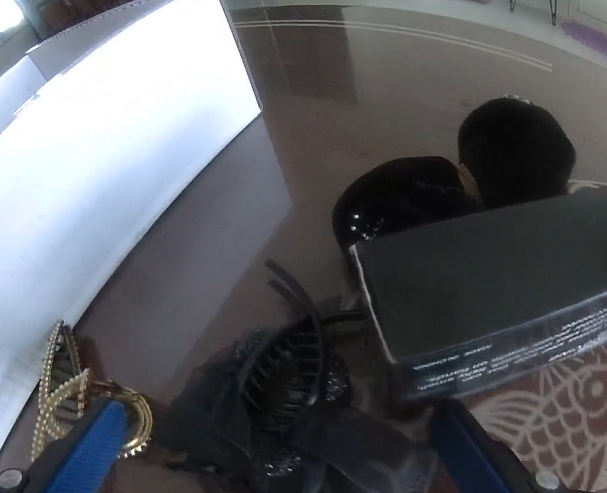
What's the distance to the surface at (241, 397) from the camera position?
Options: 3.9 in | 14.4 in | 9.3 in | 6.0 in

3.9 in

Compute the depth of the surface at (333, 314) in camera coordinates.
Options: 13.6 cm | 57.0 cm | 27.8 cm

13.6 cm

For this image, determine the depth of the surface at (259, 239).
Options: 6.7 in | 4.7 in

6.7 in

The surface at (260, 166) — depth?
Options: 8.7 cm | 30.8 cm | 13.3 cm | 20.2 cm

20.2 cm

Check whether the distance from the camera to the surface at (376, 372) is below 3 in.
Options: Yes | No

No

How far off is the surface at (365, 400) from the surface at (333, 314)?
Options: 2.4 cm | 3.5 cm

3.5 cm

